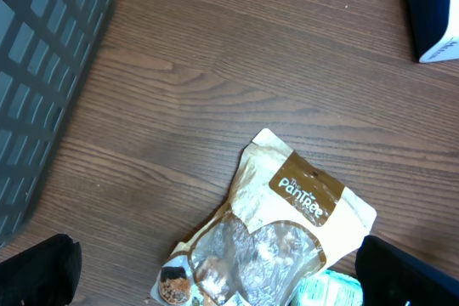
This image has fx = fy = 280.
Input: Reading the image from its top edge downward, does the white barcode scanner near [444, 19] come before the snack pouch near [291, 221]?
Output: Yes
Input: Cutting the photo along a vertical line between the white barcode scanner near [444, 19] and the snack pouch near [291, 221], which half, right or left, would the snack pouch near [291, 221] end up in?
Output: Left
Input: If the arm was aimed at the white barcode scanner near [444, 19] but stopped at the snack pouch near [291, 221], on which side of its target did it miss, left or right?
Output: Left
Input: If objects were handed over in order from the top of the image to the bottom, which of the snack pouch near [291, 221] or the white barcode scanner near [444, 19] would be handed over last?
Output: The snack pouch
